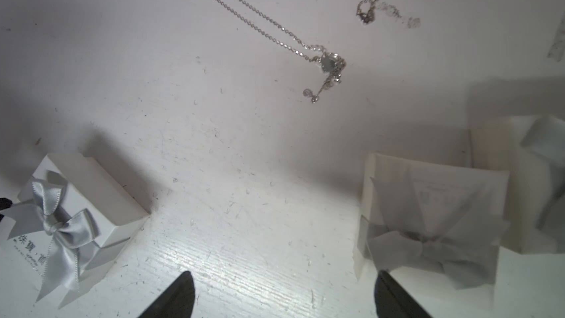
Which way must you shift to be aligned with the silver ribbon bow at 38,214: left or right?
Left.
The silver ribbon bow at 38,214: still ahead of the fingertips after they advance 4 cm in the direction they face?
Yes.
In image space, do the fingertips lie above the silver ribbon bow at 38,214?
No.
